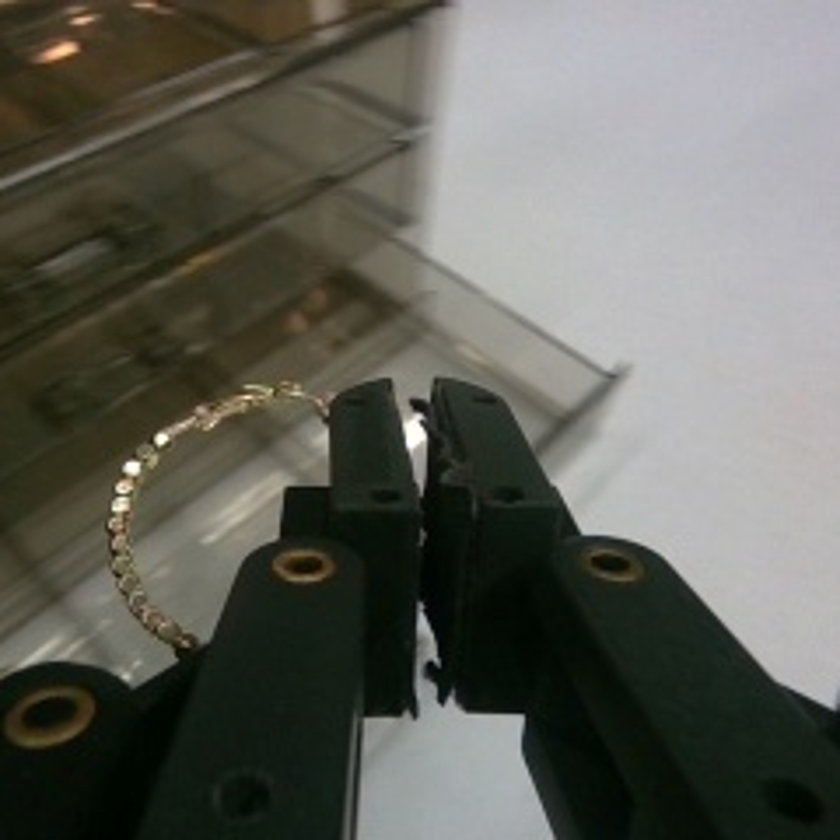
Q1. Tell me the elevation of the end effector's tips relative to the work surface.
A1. 3.5 inches

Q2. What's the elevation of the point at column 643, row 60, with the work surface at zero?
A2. 0.0 inches

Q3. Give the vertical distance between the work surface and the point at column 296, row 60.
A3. 4.0 inches

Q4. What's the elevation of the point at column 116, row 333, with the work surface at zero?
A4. 2.4 inches

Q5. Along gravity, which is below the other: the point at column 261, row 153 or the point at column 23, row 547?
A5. The point at column 23, row 547

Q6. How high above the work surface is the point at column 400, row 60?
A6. 3.6 inches

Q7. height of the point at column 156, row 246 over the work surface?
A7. 3.0 inches

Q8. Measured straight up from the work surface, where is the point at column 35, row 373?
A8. 2.4 inches

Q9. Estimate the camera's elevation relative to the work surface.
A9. 7.1 inches

